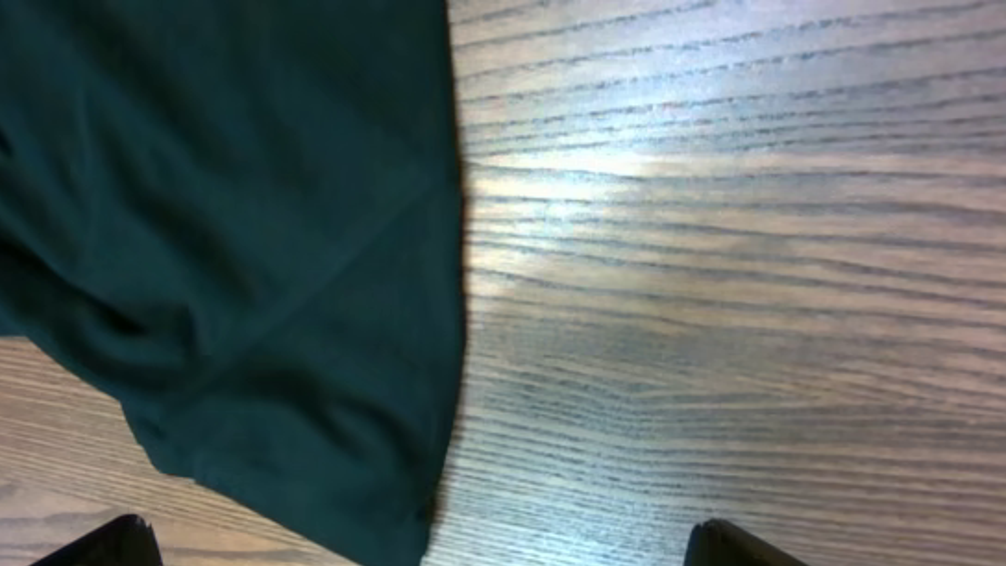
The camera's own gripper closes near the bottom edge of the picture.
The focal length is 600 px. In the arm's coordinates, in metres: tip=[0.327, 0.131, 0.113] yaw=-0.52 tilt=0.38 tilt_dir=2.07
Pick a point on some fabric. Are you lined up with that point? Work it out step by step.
Fabric: at (148, 191)
Where the gripper would land: (537, 356)
Offset right in the image ≈ -0.153 m
Offset up in the image ≈ 0.054 m
Image right, in the arm's axes = (cos(yaw), sin(yaw)) = (cos(-0.52), sin(-0.52)) = (0.868, -0.497)
Image up, in the arm's axes = (-sin(yaw), cos(yaw)) = (0.497, 0.868)
Move = offset right × image right + offset up × image up = -0.153 × (0.868, -0.497) + 0.054 × (0.497, 0.868) = (-0.106, 0.123) m
Goal = tip + move = (0.327, 0.131) + (-0.106, 0.123) = (0.221, 0.254) m
Distance to move = √((-0.106)² + 0.123²) = 0.162 m
Lined up (within 0.02 m)? 0.162 ≥ 0.02, so no
